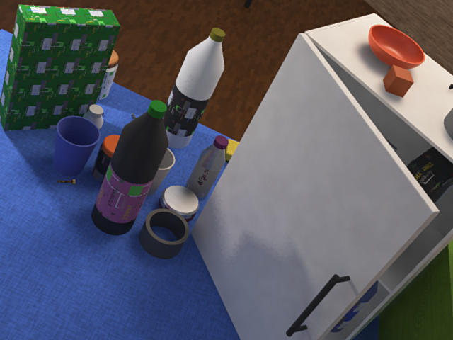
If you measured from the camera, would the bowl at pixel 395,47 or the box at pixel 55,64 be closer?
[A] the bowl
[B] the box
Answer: A
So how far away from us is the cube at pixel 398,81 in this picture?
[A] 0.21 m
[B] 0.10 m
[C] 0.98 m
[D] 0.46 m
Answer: C
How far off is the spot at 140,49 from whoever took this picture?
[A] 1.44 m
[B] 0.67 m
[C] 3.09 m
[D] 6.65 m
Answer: C
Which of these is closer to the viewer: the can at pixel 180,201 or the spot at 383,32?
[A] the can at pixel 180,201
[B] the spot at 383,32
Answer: B
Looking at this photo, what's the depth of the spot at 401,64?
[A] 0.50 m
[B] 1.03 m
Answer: B
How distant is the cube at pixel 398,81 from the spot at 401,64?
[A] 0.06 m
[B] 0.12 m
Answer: A
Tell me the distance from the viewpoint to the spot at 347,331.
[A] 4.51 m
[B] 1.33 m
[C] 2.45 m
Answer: B
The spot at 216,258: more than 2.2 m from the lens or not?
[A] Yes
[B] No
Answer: B
